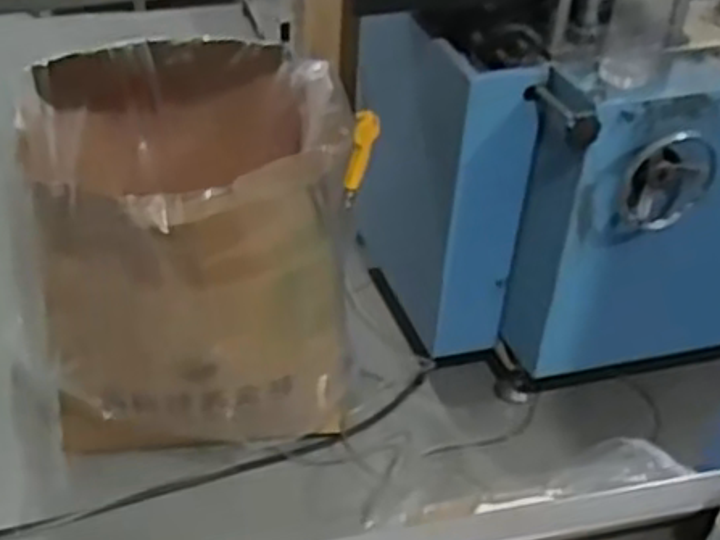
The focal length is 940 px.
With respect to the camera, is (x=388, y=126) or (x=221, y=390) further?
(x=388, y=126)

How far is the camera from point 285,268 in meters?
1.732

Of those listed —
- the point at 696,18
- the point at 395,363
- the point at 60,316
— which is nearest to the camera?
the point at 60,316

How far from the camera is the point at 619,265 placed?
1855mm

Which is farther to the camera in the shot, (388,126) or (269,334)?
(388,126)

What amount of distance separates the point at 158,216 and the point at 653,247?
0.931m

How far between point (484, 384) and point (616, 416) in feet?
1.013

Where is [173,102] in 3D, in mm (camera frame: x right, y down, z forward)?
(-408, -360, 2062)

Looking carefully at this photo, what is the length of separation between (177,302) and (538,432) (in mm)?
955

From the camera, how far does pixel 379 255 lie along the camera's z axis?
2332 millimetres

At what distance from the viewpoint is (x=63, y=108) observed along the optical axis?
196.9 cm

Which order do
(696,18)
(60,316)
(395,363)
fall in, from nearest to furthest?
(60,316), (696,18), (395,363)

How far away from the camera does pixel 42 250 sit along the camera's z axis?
170.9cm

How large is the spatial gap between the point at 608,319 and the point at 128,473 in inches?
39.09

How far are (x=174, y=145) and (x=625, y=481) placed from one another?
135.3 centimetres

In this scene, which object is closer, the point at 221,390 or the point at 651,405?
the point at 221,390

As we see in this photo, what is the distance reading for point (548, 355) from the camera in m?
1.946

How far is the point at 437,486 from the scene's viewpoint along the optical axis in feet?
5.877

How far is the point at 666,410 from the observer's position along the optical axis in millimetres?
2180

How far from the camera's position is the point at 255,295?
1696 mm

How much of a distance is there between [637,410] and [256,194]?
3.596ft

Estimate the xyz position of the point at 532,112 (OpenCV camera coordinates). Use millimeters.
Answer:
(308, -282, 1809)

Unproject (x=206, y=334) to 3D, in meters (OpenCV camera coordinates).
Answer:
(-0.276, 0.116, 1.675)
